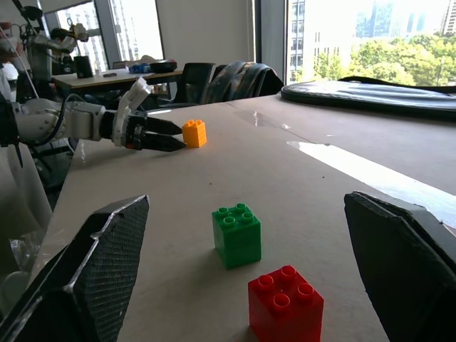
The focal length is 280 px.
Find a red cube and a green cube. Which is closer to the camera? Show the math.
Red cube: at (286, 306), depth ≈ 14.6 cm
Green cube: at (236, 227), depth ≈ 22.0 cm
Comparison: 14.6 < 22.0
Closer to the camera: red cube
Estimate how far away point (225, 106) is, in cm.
81.8
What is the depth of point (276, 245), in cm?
25.4
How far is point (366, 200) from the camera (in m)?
0.091
